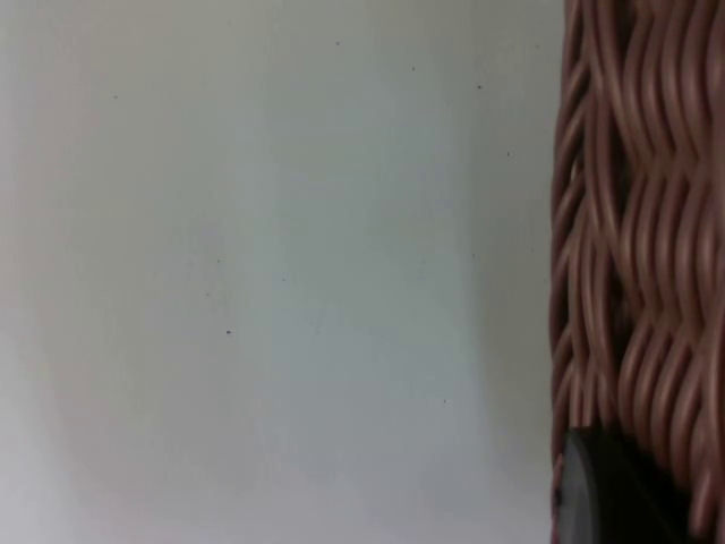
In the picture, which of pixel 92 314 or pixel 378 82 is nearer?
pixel 92 314

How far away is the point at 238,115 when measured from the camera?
25.0cm

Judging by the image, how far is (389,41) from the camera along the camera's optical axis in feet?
0.89

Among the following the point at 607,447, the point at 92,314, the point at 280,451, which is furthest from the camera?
the point at 280,451

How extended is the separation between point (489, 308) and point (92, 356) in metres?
0.16

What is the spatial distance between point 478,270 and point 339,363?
0.236ft

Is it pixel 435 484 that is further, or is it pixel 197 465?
pixel 435 484

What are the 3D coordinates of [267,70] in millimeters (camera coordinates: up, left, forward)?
(77, 36, 253)

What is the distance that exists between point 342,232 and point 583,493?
0.17 metres

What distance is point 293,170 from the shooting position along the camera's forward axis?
0.851 ft

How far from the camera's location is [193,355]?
0.822 ft

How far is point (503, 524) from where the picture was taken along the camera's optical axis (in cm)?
30.8

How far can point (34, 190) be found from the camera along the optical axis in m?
0.23

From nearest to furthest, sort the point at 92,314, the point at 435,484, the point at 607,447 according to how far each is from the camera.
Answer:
the point at 607,447 → the point at 92,314 → the point at 435,484

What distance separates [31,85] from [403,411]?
0.18 meters

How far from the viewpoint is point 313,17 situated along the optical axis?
0.846 ft

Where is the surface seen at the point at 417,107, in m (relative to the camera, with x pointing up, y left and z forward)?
(0.071, -0.020, 0.277)

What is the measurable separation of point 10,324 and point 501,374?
0.626 ft

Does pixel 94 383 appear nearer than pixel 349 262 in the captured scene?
Yes

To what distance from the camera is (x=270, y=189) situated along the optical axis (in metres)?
0.26

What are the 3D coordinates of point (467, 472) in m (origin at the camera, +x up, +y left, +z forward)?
(-0.080, -0.043, 0.299)

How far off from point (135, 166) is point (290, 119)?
5.8 centimetres

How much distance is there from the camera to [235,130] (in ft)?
0.82
